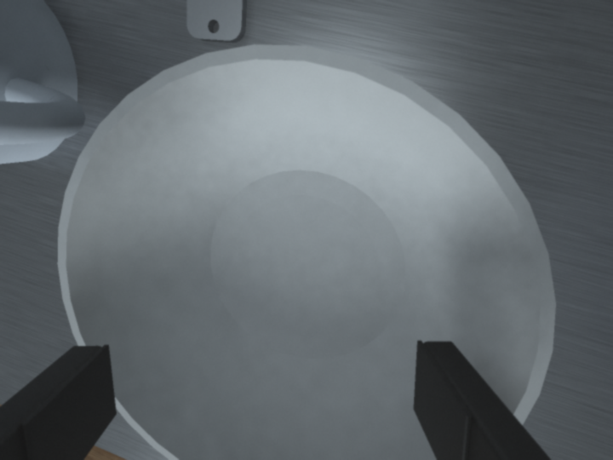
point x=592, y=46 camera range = 10.0 cm
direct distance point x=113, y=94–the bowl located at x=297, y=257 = 9.2 cm
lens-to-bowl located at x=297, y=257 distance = 13.3 cm
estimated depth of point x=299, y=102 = 9.8 cm
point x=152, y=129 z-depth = 10.2 cm
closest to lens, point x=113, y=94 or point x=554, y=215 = point x=554, y=215
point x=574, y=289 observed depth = 11.8 cm
